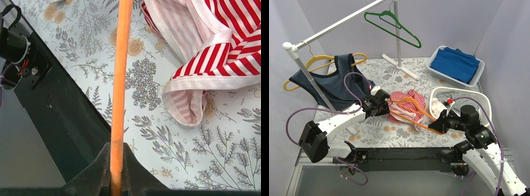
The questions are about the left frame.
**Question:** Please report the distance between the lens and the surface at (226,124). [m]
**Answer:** Depth: 0.285m.

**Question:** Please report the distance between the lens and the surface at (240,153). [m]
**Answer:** Depth: 0.269m.

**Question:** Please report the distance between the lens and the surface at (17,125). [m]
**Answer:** Depth: 0.489m.

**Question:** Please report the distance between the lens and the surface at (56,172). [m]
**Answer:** Depth: 0.402m.

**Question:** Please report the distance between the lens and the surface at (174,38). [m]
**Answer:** Depth: 0.313m.

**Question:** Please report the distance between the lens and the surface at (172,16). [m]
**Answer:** Depth: 0.312m.

